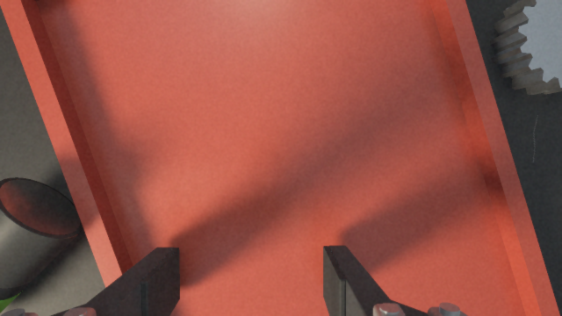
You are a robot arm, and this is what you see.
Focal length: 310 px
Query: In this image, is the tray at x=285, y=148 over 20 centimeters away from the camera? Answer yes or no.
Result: No.
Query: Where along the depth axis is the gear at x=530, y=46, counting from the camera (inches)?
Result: 5.0 inches.
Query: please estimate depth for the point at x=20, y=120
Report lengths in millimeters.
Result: 134 millimeters.
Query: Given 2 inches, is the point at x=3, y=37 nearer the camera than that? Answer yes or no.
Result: No.
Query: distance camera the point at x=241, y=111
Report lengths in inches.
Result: 5.3 inches.
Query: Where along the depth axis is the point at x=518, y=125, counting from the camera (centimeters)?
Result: 14.4 centimeters.
